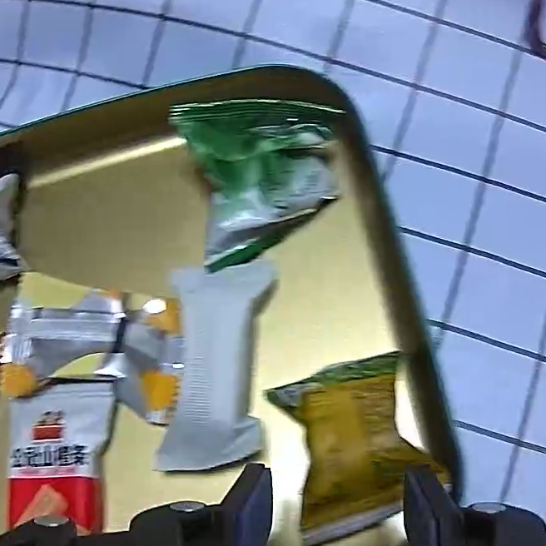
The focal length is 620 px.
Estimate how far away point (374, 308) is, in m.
0.245
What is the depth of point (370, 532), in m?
0.216
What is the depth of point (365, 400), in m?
0.208
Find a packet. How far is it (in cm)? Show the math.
Location: (344, 406)
Edges: (320, 370), (380, 520)
Size in pixels = √((380 - 320)² + (520 - 370)²) = 162 px
Real size ≈ 5.8 cm
Distance = focal length · real size / size in pixels = 620 · 5.8 / 162 = 22.2 cm
